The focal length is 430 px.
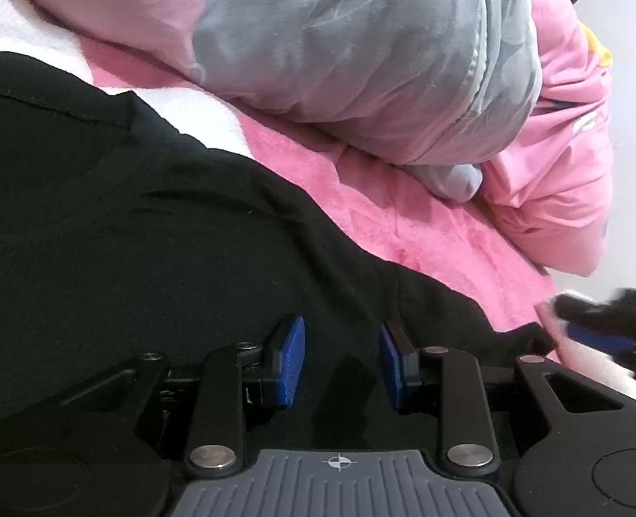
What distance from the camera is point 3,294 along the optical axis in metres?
0.08

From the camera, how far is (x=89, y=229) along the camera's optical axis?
0.373 feet

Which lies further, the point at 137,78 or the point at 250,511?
the point at 137,78

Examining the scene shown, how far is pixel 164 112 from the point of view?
17.8 centimetres

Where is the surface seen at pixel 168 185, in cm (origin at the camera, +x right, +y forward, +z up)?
(-5.4, 14.8, 2.5)

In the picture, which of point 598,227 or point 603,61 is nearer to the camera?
point 603,61

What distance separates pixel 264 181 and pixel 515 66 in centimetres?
17.7

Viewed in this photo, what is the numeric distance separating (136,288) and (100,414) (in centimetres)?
4.9

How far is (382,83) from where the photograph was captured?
22.6 cm

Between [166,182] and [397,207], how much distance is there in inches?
7.76

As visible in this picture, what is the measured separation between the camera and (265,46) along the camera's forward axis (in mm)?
199

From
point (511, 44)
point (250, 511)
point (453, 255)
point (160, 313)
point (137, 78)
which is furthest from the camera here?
point (453, 255)

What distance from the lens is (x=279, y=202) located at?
0.18 metres

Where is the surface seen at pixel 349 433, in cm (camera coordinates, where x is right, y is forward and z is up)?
(1.0, 13.9, -6.0)

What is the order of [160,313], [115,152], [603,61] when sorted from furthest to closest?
[603,61] > [115,152] > [160,313]

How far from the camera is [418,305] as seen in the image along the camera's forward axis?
0.21m

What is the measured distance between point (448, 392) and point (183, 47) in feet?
0.62

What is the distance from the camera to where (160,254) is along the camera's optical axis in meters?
0.13

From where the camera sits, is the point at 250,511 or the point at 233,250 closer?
the point at 250,511

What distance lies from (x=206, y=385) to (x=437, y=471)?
0.163 feet

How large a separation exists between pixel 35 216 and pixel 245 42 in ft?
0.46

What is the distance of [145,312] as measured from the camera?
0.11 meters

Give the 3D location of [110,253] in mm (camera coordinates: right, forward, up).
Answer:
(-60, 115, 1)
